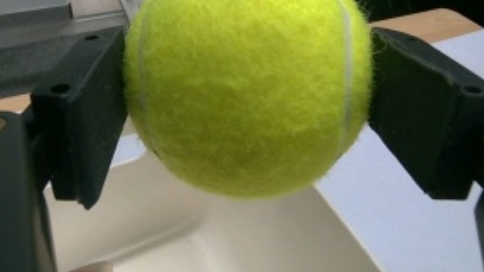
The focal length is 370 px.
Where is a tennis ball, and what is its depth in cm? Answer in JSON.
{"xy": [248, 66], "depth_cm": 8.0}
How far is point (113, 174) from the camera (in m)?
0.24
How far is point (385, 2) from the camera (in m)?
1.56
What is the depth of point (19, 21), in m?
1.53
